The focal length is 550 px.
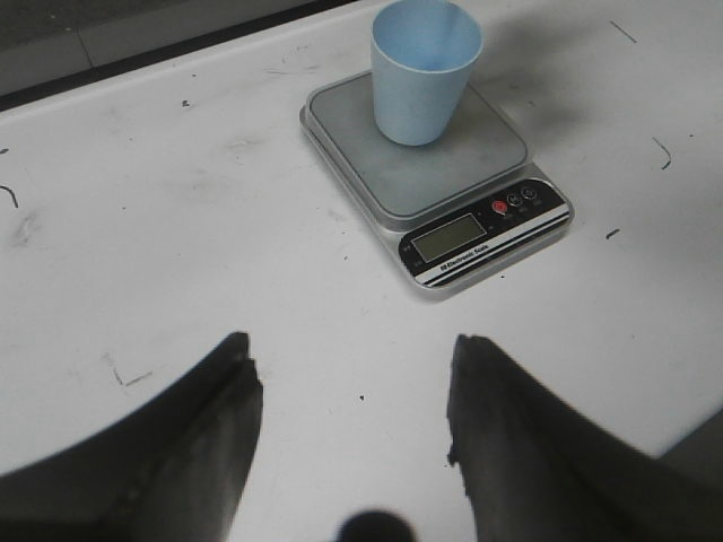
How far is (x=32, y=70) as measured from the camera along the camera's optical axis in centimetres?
46.8

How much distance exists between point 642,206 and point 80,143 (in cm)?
46.3

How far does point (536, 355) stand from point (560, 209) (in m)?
0.116

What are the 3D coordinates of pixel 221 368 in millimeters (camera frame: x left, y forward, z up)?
(25, 101, -22)

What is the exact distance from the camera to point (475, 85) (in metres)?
0.472

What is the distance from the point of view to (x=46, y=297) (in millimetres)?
384

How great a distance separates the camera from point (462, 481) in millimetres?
328

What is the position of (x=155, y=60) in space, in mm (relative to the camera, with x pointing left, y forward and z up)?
(191, 515, 171)

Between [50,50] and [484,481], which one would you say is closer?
[484,481]

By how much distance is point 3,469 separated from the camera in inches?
12.73

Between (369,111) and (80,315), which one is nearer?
(80,315)

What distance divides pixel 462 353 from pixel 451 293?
11.45 inches

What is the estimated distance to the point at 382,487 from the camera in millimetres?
330

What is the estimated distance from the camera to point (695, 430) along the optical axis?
1.176ft

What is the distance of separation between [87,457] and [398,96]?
339 mm

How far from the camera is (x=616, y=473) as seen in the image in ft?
0.232

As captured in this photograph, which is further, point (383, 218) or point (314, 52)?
point (314, 52)

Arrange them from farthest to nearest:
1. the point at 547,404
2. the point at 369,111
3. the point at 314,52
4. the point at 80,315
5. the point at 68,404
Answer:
the point at 314,52
the point at 369,111
the point at 80,315
the point at 68,404
the point at 547,404

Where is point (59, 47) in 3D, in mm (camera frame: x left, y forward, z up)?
(251, 463, 164)

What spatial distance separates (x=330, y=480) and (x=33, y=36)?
0.402 m

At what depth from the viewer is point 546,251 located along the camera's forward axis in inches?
16.81

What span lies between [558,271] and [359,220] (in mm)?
155

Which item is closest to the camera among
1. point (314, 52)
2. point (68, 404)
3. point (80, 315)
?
point (68, 404)
